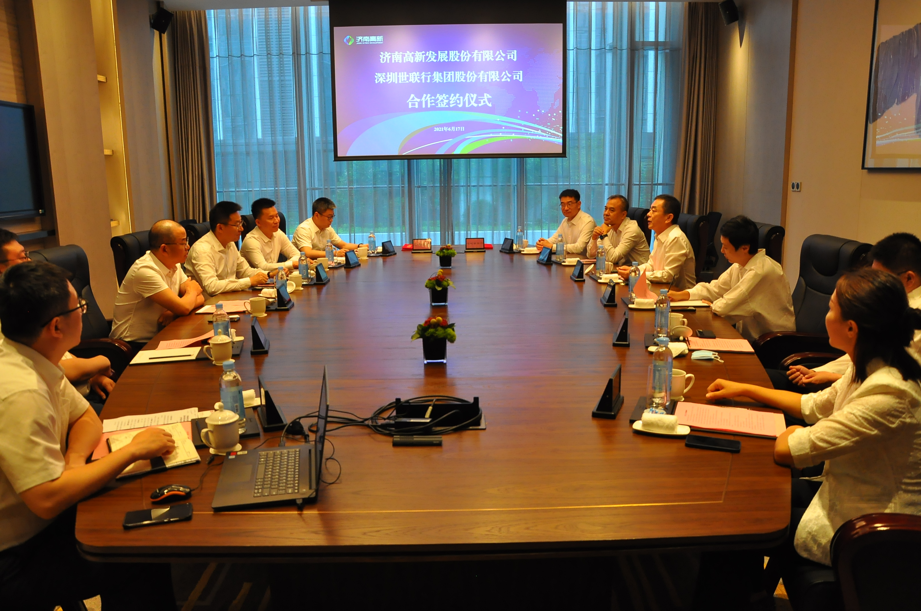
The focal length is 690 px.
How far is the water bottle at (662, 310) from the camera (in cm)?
310.2
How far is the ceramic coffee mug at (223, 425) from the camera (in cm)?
194.1
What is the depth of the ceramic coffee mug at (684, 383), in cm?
233.9
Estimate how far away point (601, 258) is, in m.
4.888
